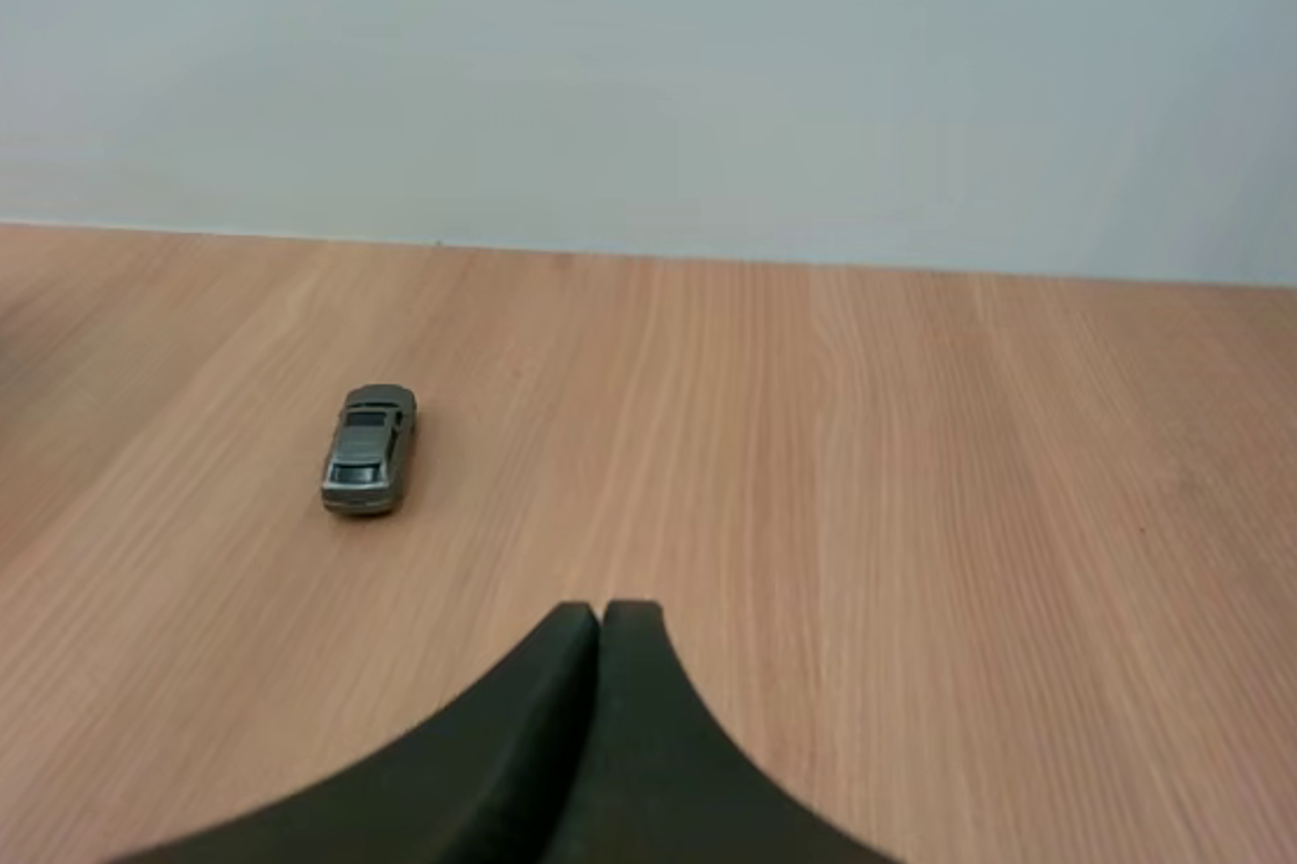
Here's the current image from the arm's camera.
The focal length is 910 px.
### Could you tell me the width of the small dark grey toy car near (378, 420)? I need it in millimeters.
~26 millimeters

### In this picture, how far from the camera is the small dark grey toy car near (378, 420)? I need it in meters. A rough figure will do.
~0.33 meters

